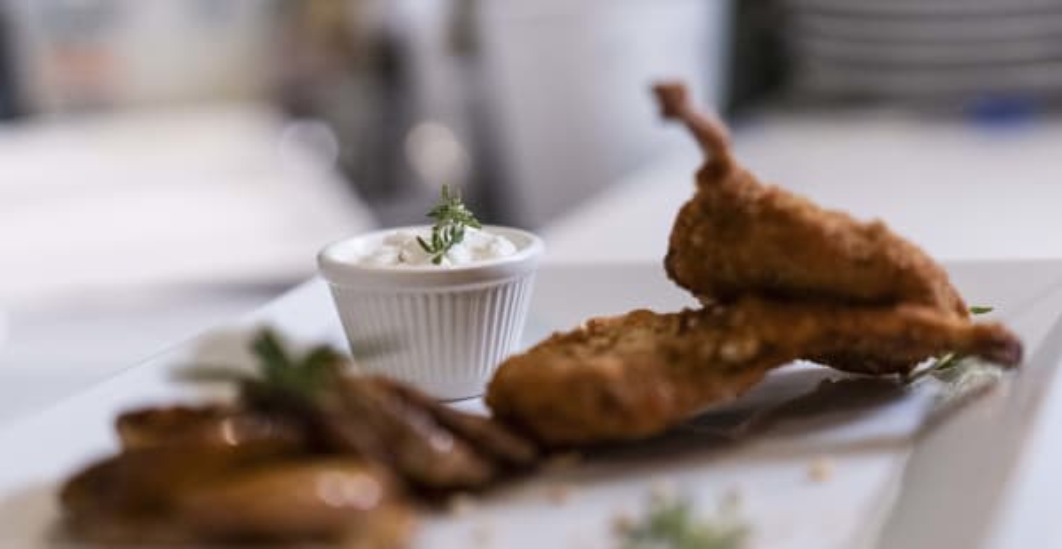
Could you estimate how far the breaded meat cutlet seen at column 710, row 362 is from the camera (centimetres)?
The camera is 54.9 centimetres from the breaded meat cutlet seen at column 710, row 362.

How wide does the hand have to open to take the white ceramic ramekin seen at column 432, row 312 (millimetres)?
About 55 millimetres.

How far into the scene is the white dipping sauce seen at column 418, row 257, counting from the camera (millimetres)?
Estimated at 613 millimetres.

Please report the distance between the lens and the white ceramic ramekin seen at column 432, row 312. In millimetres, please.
The camera is 604 millimetres from the white ceramic ramekin seen at column 432, row 312.

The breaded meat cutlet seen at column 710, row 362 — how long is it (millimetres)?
around 135 millimetres

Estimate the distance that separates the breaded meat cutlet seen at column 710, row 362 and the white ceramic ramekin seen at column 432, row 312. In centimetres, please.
My estimate is 9.4 centimetres.

